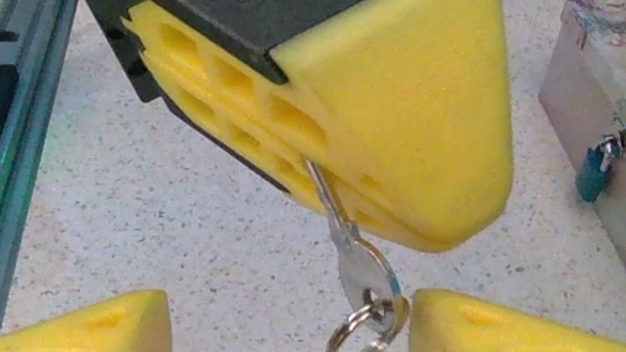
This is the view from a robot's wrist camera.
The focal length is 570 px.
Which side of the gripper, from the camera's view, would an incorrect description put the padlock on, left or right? left
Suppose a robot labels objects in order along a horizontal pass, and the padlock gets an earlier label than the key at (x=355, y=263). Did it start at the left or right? right
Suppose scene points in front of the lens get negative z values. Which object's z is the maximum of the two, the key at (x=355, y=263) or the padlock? the key
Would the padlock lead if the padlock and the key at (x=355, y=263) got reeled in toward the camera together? no
